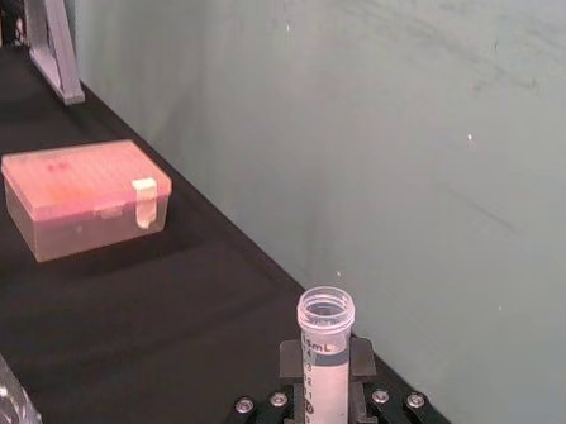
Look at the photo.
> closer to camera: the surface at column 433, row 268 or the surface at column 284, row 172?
The surface at column 433, row 268.
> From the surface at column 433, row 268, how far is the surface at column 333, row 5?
0.446 m.
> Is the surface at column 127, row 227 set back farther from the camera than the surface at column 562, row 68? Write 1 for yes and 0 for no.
0
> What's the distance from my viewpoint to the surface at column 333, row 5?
0.778 m.
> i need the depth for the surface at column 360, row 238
0.864 m.
